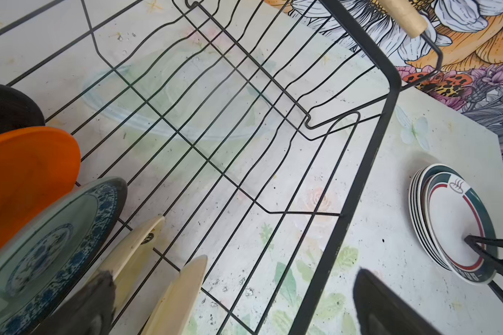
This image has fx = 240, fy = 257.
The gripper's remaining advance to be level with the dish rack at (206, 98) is 285 mm.
